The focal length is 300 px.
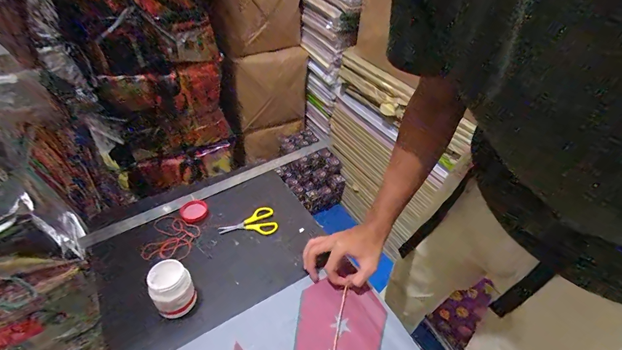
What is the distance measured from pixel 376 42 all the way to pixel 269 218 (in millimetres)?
808

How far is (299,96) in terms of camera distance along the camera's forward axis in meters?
1.574

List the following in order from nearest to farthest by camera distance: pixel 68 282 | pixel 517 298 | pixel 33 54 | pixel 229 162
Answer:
pixel 517 298, pixel 68 282, pixel 33 54, pixel 229 162

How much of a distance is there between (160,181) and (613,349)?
4.538ft

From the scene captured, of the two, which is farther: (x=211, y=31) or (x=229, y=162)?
(x=229, y=162)

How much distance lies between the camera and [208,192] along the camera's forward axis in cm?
67.3

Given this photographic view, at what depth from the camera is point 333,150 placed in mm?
1519

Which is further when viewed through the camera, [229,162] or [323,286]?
[229,162]

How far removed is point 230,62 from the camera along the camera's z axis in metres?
1.213

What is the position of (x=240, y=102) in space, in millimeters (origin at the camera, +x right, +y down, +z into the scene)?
(-315, -327, 1363)

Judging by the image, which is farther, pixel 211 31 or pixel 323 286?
pixel 211 31

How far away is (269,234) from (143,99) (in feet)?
2.635

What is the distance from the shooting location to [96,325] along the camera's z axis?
63.2cm

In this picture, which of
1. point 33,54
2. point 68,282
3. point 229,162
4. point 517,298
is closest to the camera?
point 517,298

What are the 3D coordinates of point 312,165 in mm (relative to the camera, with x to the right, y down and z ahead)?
(5, -45, 1500)

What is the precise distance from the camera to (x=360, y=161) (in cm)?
149.9

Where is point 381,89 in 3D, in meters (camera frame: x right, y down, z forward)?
(0.256, -0.311, 1.101)

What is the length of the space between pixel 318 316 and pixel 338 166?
3.510 ft

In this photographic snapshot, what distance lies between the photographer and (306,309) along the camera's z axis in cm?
49.9

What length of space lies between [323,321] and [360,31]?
1058 mm

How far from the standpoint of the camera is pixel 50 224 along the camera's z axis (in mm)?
520

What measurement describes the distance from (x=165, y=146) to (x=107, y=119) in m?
0.266

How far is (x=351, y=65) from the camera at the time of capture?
1176 millimetres
